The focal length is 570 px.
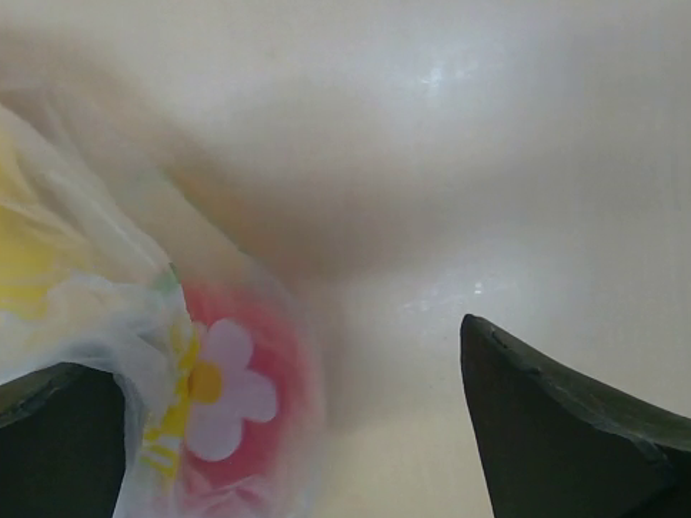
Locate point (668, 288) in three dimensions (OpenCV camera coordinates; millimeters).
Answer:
(126, 12, 230)

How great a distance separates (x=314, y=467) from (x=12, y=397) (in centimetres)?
15.9

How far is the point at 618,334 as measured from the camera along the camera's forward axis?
0.233 m

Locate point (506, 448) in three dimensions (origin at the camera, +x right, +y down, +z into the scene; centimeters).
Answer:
(3.2, 3.8, 11.8)

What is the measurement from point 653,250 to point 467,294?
0.239 ft

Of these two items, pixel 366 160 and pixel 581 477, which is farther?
pixel 366 160

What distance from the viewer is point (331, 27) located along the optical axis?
0.680ft

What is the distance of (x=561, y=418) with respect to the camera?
0.296ft

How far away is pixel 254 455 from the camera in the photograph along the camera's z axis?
20.7 cm

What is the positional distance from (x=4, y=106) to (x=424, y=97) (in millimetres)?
150

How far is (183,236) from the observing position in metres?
0.212

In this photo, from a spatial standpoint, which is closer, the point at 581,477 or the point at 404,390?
the point at 581,477

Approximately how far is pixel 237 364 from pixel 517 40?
0.154 m

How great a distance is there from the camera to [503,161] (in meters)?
0.218

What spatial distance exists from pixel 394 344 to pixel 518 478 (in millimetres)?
122

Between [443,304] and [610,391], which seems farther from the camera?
[443,304]

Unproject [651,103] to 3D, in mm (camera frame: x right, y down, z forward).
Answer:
(112, -57, 215)

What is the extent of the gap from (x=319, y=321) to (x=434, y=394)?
0.057m

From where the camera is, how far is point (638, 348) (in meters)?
0.235

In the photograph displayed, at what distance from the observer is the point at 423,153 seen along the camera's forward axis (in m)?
0.217

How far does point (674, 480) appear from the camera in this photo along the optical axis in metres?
0.062
